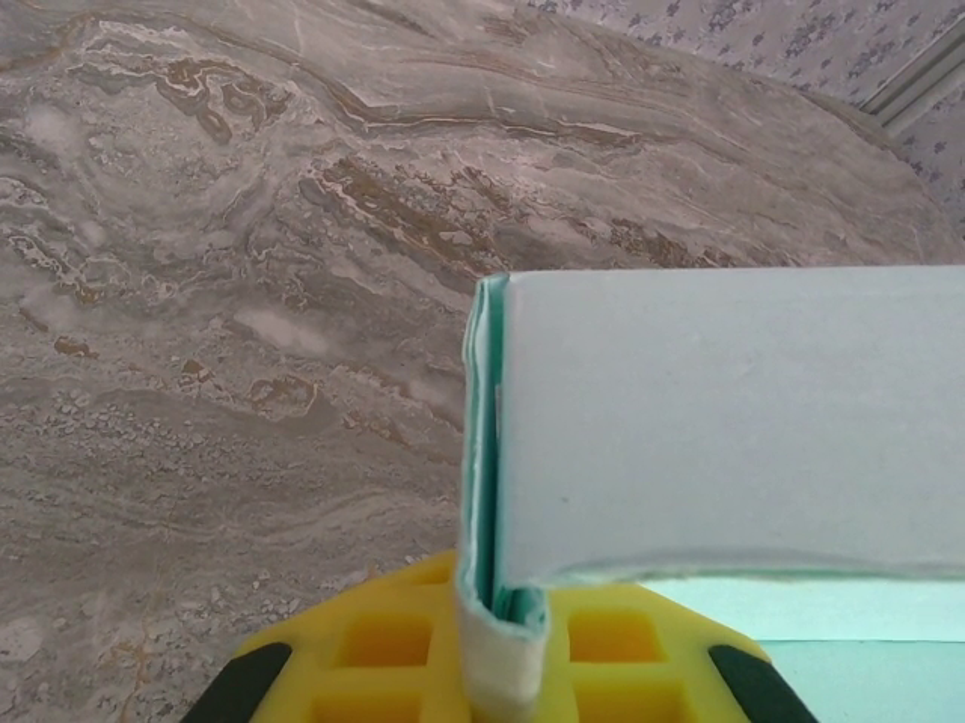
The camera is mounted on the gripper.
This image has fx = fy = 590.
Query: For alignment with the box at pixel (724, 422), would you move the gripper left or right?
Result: Right
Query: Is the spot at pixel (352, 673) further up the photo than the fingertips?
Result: No
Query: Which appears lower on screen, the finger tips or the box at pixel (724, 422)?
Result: The finger tips
